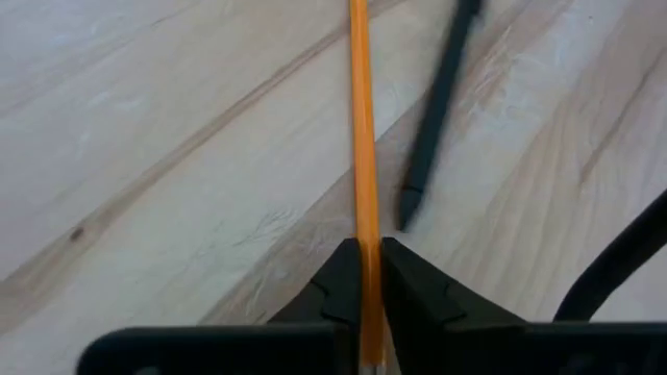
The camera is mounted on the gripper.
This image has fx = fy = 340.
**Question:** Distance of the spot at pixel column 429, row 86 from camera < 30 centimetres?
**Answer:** yes

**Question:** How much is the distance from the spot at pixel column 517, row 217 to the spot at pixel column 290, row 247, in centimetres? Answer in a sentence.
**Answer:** The direct distance between the spot at pixel column 517, row 217 and the spot at pixel column 290, row 247 works out to 7.4 centimetres.

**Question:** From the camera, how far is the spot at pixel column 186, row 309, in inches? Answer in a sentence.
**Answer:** The spot at pixel column 186, row 309 has a depth from the camera of 3.6 inches.

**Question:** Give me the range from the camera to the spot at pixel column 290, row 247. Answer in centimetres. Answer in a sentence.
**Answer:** From the lens, the spot at pixel column 290, row 247 is about 9.9 centimetres away.

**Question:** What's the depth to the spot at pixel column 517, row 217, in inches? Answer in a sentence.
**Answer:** In this image, the depth of the spot at pixel column 517, row 217 is roughly 4.3 inches.

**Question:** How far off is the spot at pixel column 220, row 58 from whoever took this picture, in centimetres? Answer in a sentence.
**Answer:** The depth of the spot at pixel column 220, row 58 is 11.5 centimetres.

